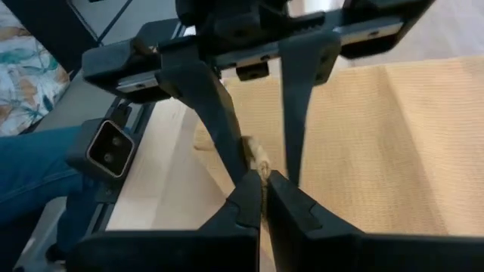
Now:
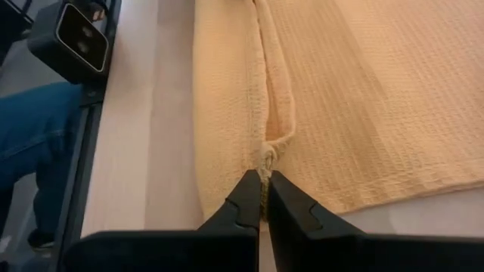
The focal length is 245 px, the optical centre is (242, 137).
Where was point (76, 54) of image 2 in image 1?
[99, 166]
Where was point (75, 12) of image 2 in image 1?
[109, 127]
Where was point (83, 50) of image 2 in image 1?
[108, 160]
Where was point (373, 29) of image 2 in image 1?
[371, 205]
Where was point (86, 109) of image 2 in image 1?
[101, 204]
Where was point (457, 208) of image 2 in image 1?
out of view
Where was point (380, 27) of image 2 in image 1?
[378, 205]
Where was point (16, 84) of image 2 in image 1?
[78, 98]
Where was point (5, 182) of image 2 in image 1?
[39, 202]
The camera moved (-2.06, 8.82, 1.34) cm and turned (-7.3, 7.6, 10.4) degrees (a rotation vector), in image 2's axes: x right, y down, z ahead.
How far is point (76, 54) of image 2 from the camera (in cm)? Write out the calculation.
Match in image 1: (99, 166)
Lens distortion: small
Corrected for the turn = (99, 166) rotated by (7.3, -7.6, -10.4) degrees = (60, 166)
Parallax in y = 166 - 54 = 112 px
Pixels from centre = 166 - 137 = 29 px
Depth = (focal length * move down - pixels from centre * move ahead) / parallax = (245 * 8.82 - 29 * 1.34) / 112 = (2160.9 - 38.86) / 112 = 2122.04 / 112 = 18.9 cm
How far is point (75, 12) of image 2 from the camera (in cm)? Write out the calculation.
Match in image 1: (109, 127)
Lens distortion: small
Corrected for the turn = (109, 127) rotated by (7.3, -7.6, -10.4) degrees = (60, 123)
Parallax in y = 123 - 12 = 111 px
Pixels from centre = 123 - 137 = -14 px
Depth = (focal length * move down - pixels from centre * move ahead) / parallax = (245 * 8.82 - (-14) * 1.34) / 111 = (2160.9 - (-18.76)) / 111 = 2179.66 / 111 = 19.6 cm
